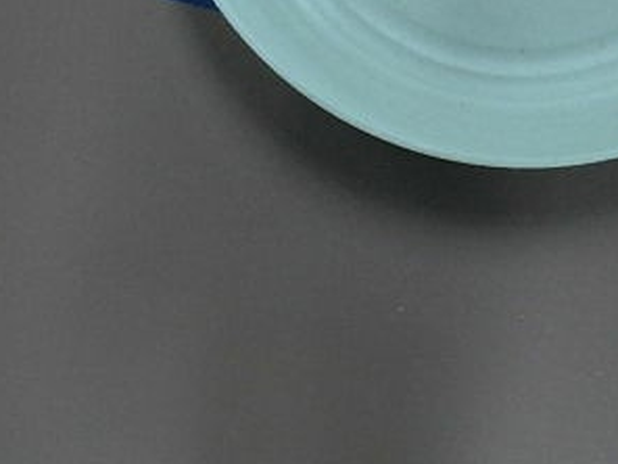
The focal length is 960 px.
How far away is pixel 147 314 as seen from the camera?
1.110ft

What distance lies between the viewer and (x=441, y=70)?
30.9 cm

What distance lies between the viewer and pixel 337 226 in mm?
327

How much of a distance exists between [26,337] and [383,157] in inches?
5.49

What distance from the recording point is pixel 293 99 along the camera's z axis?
1.080ft

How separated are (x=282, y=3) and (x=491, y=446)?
0.16 m

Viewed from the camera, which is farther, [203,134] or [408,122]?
[203,134]

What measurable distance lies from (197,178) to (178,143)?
0.01 m

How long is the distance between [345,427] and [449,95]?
11.6cm

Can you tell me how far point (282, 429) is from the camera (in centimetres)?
33.0

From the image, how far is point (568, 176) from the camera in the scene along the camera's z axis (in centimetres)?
31.3

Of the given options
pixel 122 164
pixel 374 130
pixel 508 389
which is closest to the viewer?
pixel 374 130

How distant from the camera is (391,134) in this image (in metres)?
0.29

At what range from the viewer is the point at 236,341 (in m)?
0.33

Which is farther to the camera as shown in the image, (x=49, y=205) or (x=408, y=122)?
(x=49, y=205)

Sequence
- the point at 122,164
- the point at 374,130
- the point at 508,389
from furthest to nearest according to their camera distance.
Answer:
1. the point at 122,164
2. the point at 508,389
3. the point at 374,130

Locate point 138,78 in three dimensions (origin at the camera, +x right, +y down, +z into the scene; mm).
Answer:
(-57, -51, 339)

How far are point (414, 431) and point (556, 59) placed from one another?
13.1 cm

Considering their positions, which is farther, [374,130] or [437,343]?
[437,343]

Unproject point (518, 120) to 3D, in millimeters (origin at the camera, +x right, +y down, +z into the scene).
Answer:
(65, -35, 300)

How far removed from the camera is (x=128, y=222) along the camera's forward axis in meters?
0.34

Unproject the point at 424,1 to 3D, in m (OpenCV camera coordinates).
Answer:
(0.037, -0.073, 0.313)
